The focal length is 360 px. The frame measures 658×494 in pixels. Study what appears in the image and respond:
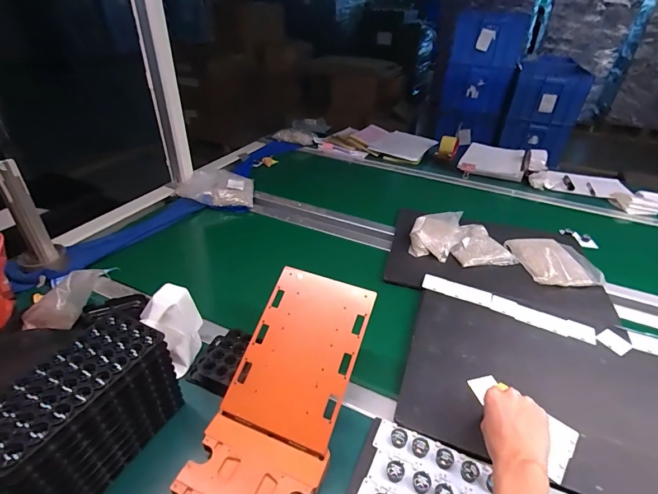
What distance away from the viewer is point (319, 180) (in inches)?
55.48

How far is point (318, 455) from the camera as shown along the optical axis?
46.5 cm

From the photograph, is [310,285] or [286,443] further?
[310,285]

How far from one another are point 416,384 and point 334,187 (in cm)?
94.8

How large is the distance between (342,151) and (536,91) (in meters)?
1.399

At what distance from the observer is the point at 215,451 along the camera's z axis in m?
0.471

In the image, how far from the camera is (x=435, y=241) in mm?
878

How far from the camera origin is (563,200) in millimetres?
1204

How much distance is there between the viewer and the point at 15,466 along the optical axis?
1.119 feet

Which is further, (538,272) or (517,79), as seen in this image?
(517,79)

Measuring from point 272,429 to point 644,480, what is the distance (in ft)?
1.659

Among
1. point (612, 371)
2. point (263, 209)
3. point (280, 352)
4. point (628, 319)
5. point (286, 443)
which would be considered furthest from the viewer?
point (263, 209)

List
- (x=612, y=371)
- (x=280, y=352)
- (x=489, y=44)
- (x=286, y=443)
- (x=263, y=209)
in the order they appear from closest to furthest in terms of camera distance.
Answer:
(x=286, y=443) < (x=280, y=352) < (x=612, y=371) < (x=263, y=209) < (x=489, y=44)

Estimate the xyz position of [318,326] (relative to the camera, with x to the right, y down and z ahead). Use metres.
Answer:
(-0.016, 0.119, 0.538)

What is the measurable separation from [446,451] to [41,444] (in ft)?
1.579

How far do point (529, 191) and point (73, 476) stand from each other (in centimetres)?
137.0

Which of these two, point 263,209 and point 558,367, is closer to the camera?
point 558,367

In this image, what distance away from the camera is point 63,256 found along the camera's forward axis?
0.793 m

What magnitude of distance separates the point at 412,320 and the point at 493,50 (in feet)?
6.511

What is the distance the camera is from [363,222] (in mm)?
1027

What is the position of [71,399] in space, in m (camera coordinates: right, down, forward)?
(-0.283, 0.168, 0.393)

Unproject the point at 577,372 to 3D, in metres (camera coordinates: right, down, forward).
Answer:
(0.431, 0.218, 0.620)

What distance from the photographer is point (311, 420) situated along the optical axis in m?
0.480
